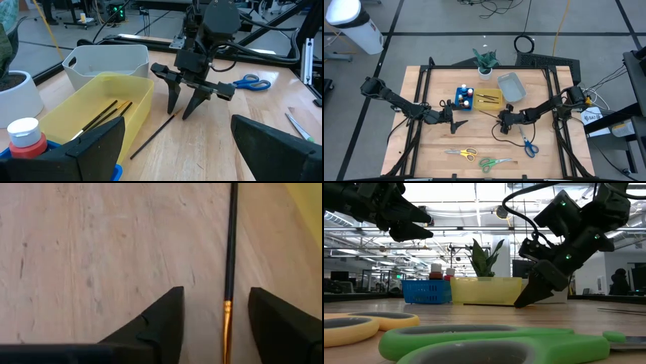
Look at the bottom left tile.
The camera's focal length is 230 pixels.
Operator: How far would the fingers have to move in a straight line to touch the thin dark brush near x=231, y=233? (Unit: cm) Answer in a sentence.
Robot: From the fingertips, the distance to the thin dark brush near x=231, y=233 comes to 3.0 centimetres.
